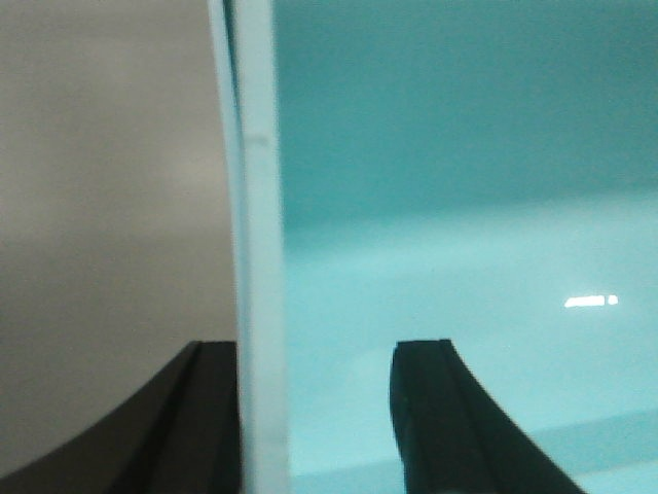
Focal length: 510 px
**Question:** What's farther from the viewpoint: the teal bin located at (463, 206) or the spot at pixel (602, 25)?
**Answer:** teal bin located at (463, 206)

